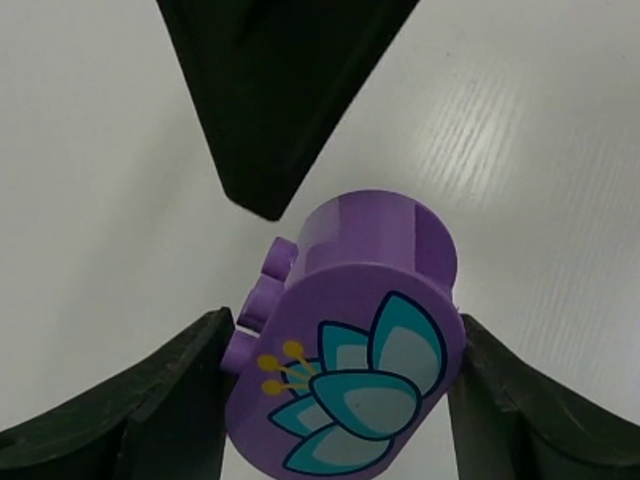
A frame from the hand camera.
Depth to the spot at [113, 437], please.
[A] 13.6 cm [B] 4.6 cm [C] 7.9 cm
[C]
Depth to the spot at [628, 126], please.
[A] 18.9 cm [B] 39.5 cm
[B]
Depth to the spot at [254, 393], please.
[A] 12.6 cm [B] 6.0 cm
[A]
Depth to the spot at [440, 232], please.
[A] 26.2 cm [B] 6.9 cm [C] 13.4 cm [D] 51.0 cm
[C]
Depth to the spot at [564, 291], please.
[A] 37.5 cm [B] 61.7 cm [C] 101.7 cm
[A]
Depth to the spot at [526, 191], please.
[A] 71.8 cm [B] 39.2 cm
[B]
